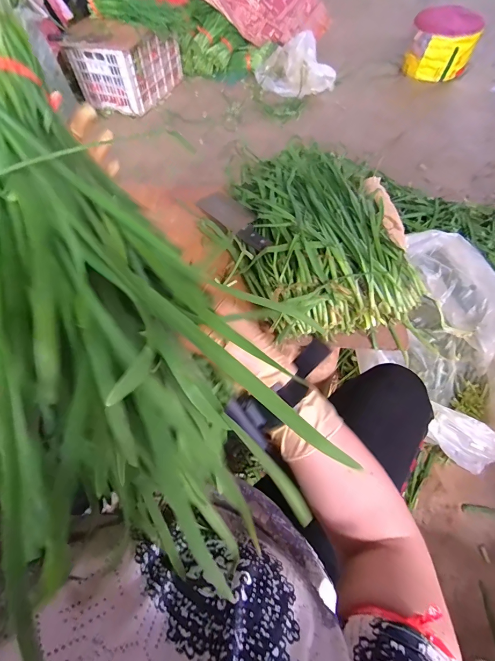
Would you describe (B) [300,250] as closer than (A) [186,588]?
No

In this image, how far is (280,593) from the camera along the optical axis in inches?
9.13

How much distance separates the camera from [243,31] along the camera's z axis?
1888mm

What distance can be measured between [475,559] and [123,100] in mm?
2219

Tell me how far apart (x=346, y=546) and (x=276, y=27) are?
8.442 ft

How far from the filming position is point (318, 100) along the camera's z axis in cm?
177.5

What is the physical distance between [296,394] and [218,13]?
7.760 ft

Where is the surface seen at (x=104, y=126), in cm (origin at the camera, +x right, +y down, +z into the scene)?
(-73.5, -104.7, 177.6)

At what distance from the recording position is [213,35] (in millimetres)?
1915

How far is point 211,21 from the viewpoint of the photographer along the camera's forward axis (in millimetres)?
1894

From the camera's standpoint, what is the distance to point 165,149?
1.651 m

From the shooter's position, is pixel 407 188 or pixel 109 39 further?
pixel 109 39

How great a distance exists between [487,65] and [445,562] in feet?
7.923

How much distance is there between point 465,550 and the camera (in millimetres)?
814

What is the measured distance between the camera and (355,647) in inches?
8.72

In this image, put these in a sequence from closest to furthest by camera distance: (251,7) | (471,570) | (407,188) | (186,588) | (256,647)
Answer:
1. (256,647)
2. (186,588)
3. (471,570)
4. (407,188)
5. (251,7)

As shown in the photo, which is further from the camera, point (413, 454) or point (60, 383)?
point (413, 454)

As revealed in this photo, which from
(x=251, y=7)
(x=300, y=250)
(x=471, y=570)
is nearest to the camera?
(x=300, y=250)

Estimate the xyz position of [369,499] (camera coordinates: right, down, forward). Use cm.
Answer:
(10.9, 15.1, 30.9)

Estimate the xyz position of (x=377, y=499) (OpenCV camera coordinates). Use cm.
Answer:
(11.6, 15.1, 30.9)

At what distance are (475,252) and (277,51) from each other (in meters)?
1.676

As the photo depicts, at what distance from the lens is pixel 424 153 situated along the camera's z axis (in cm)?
159.6

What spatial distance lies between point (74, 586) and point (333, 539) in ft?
0.710
